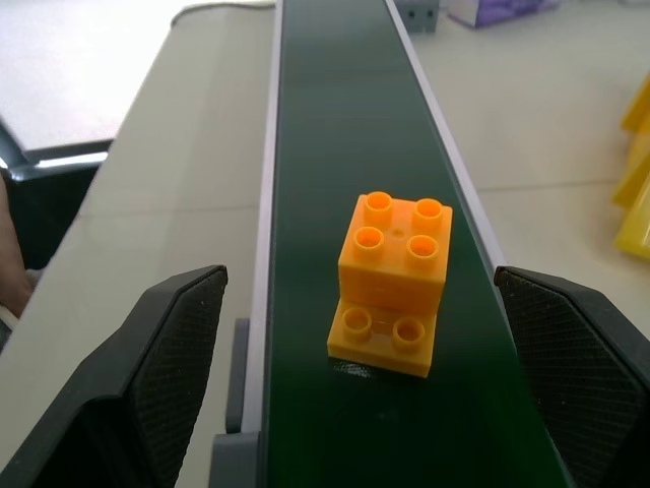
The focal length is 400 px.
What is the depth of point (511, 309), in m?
0.10
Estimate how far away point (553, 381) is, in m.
0.08
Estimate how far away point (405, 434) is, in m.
0.10
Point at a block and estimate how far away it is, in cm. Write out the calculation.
Location: (396, 246)
Edges: (375, 366), (404, 200)
Apparent span = √((404 − 375)² + (366 − 200)²) = 169 px
True span ≈ 4.7 cm
Depth = focal length × true span ÷ apparent span = 400 × 4.7 ÷ 169 = 11.1 cm
